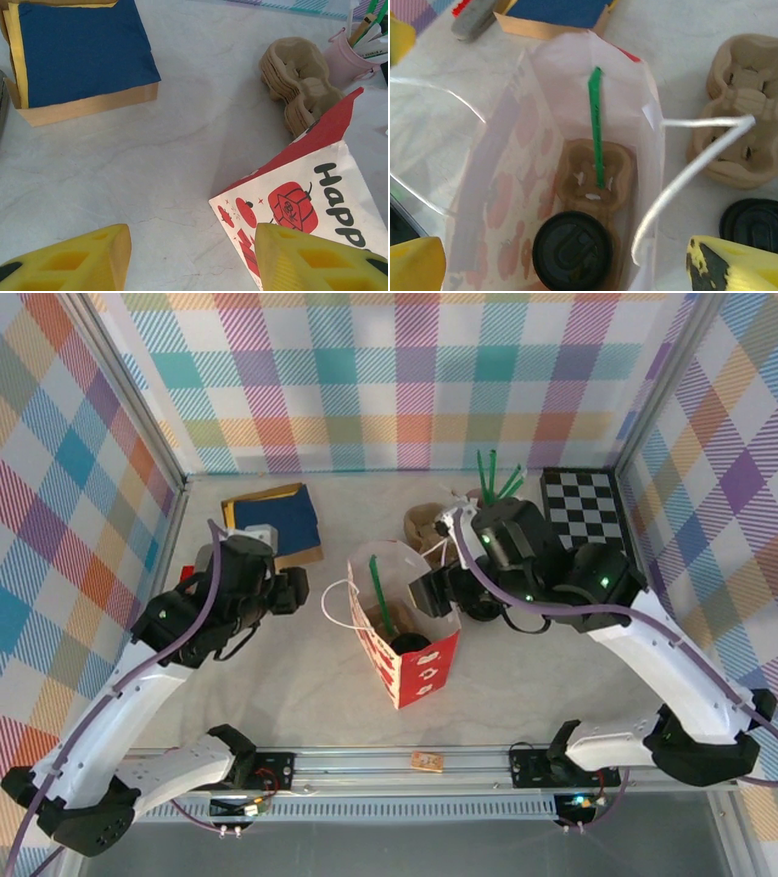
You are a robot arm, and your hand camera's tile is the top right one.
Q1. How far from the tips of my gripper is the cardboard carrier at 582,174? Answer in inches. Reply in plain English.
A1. The gap is 14.6 inches.

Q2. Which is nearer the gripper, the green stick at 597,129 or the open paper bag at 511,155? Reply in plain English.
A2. Looks like the open paper bag.

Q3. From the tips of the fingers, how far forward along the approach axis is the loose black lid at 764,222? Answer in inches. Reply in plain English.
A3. That'd be 8.5 inches.

